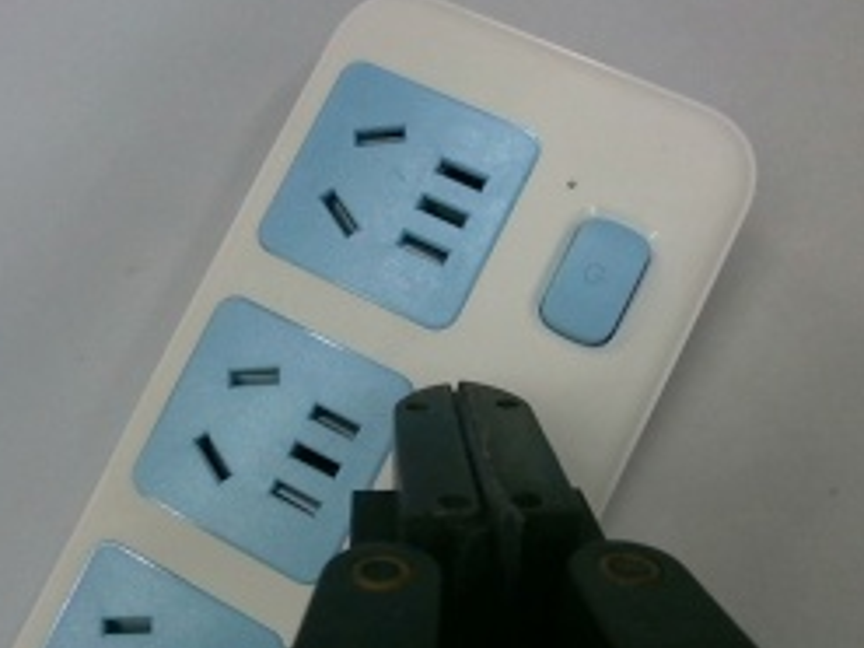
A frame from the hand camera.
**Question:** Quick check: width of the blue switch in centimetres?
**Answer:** Looks like 1.2 centimeters.

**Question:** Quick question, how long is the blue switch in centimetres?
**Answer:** Around 1.9 centimeters, longest side.

